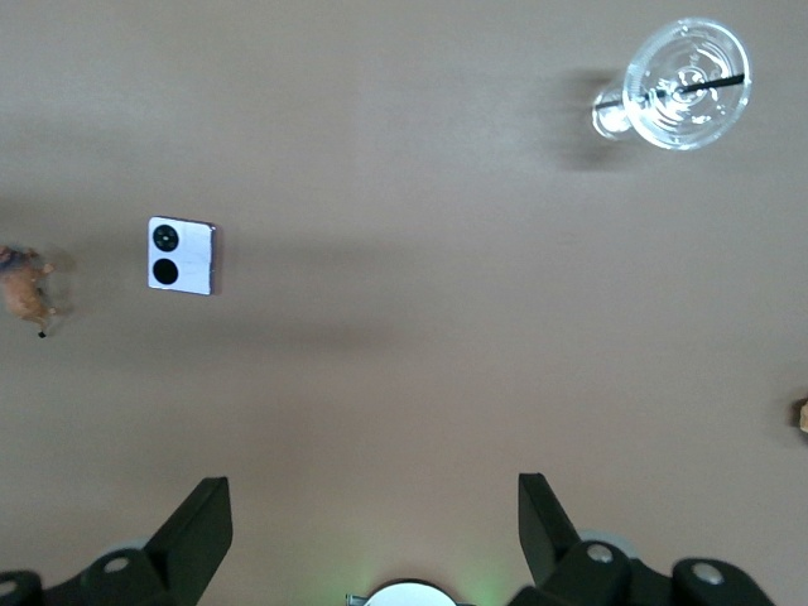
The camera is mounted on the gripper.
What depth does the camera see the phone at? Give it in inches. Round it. About 22 inches from the camera.
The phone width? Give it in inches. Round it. My estimate is 3 inches.
